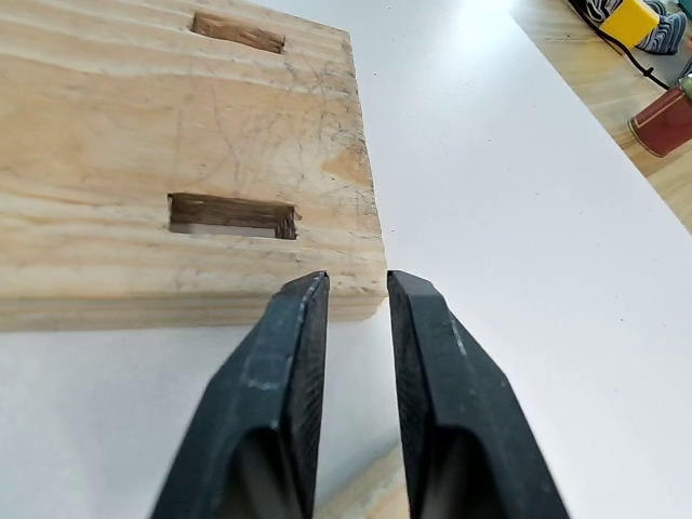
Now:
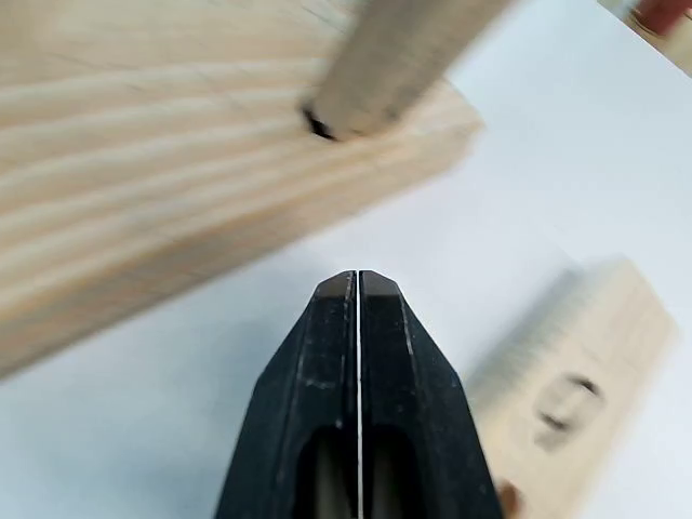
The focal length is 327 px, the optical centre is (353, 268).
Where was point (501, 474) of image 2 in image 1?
out of view
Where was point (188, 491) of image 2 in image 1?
out of view
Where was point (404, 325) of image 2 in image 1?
on the gripper
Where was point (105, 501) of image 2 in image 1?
out of view
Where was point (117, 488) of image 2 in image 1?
out of view
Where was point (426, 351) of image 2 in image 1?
on the gripper
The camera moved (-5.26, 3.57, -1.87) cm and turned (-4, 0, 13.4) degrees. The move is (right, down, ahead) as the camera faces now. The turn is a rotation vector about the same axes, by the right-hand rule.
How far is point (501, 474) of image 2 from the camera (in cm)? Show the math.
Match in image 1: out of view, so can't triangulate
Depth ≈ 9.5 cm
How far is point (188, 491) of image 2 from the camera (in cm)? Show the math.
Match in image 1: out of view, so can't triangulate
Depth ≈ 8.7 cm
